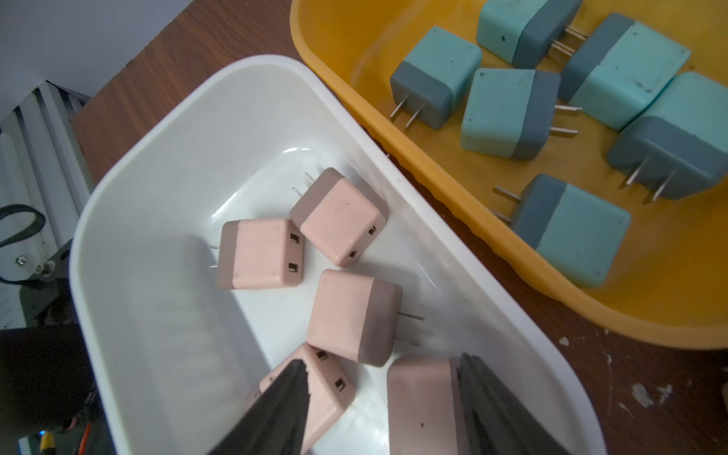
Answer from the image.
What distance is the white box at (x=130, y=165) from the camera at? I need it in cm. 14.3
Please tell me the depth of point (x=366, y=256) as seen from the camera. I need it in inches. 6.7
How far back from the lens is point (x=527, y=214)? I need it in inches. 5.3
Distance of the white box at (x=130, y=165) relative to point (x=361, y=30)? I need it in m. 0.172
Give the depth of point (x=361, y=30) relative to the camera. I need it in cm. 19.1
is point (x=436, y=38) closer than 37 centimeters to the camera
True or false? True.
